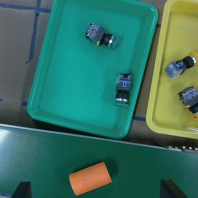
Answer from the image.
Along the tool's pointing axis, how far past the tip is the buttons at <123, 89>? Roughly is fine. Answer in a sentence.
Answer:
Along the gripper's pointing direction, the buttons at <123, 89> lies ahead of the fingertips by 0.34 metres.
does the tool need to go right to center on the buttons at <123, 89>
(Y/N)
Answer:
Y
